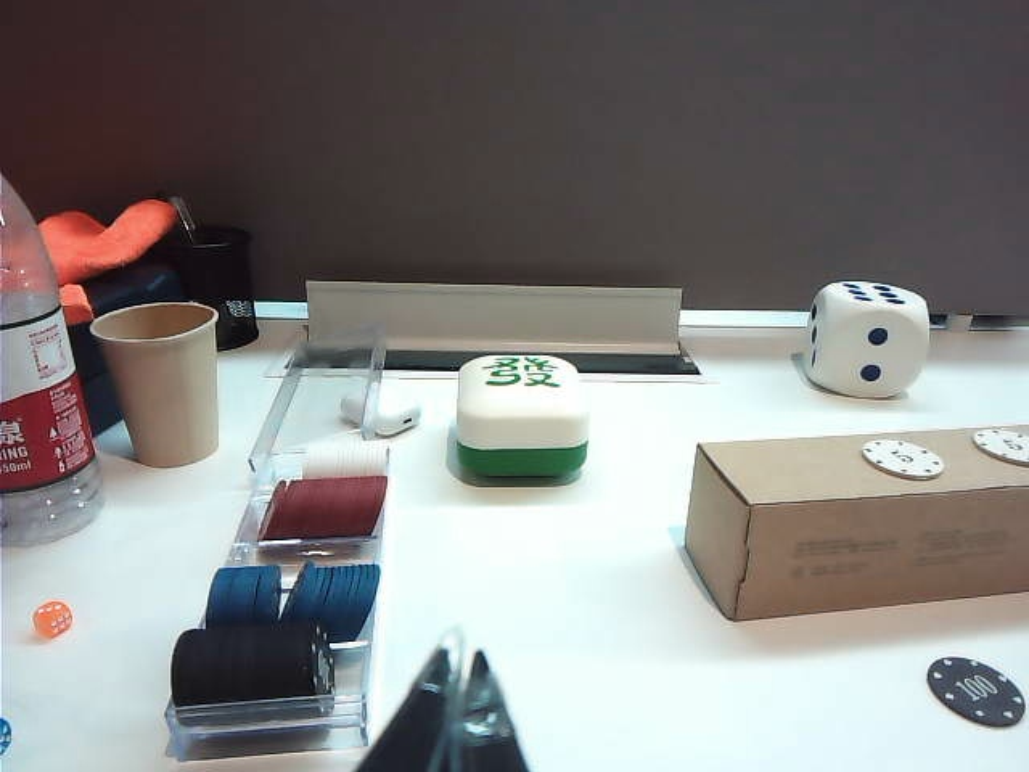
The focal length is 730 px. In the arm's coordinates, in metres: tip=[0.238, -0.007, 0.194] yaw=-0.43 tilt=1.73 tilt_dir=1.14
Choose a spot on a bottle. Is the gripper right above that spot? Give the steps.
Bottle: pixel (52, 497)
Going straight down, the gripper lands: below the image
Offset right in the image ≈ -0.254 m
Offset up in the image ≈ 0.280 m
Image right, in the arm's axes = (cos(yaw), sin(yaw)) = (cos(-0.43), sin(-0.43)) = (0.909, -0.417)
Image up, in the arm's axes = (-sin(yaw), cos(yaw)) = (0.417, 0.909)
Move = offset right × image right + offset up × image up = -0.254 × (0.909, -0.417) + 0.280 × (0.417, 0.909) = (-0.114, 0.360) m
Target = tip + move = (0.238, -0.007) + (-0.114, 0.360) = (0.124, 0.353) m
Length of the move = √((-0.114)² + 0.360²) = 0.378 m
Lined up (within 0.02 m)? 0.378 ≥ 0.02, so no
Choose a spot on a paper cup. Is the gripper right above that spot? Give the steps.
Paper cup: pixel (158, 349)
Going straight down, the gripper lands: below the image
Offset right in the image ≈ -0.219 m
Offset up in the image ≈ 0.353 m
Image right, in the arm's axes = (cos(yaw), sin(yaw)) = (cos(-0.43), sin(-0.43)) = (0.909, -0.417)
Image up, in the arm's axes = (-sin(yaw), cos(yaw)) = (0.417, 0.909)
Move = offset right × image right + offset up × image up = -0.219 × (0.909, -0.417) + 0.353 × (0.417, 0.909) = (-0.052, 0.412) m
Target = tip + move = (0.238, -0.007) + (-0.052, 0.412) = (0.186, 0.405) m
Length of the move = √((-0.052)² + 0.412²) = 0.415 m
Lined up (within 0.02 m)? 0.415 ≥ 0.02, so no
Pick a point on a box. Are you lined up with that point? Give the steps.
Box: pixel (798, 529)
Going straight down, the gripper lands: below the image
Offset right in the image ≈ 0.137 m
Offset up in the image ≈ 0.232 m
Image right, in the arm's axes = (cos(yaw), sin(yaw)) = (cos(-0.43), sin(-0.43)) = (0.909, -0.417)
Image up, in the arm's axes = (-sin(yaw), cos(yaw)) = (0.417, 0.909)
Move = offset right × image right + offset up × image up = 0.137 × (0.909, -0.417) + 0.232 × (0.417, 0.909) = (0.221, 0.154) m
Target = tip + move = (0.238, -0.007) + (0.221, 0.154) = (0.459, 0.147) m
Length of the move = √(0.221² + 0.154²) = 0.269 m
Lined up (within 0.02 m)? 0.269 ≥ 0.02, so no
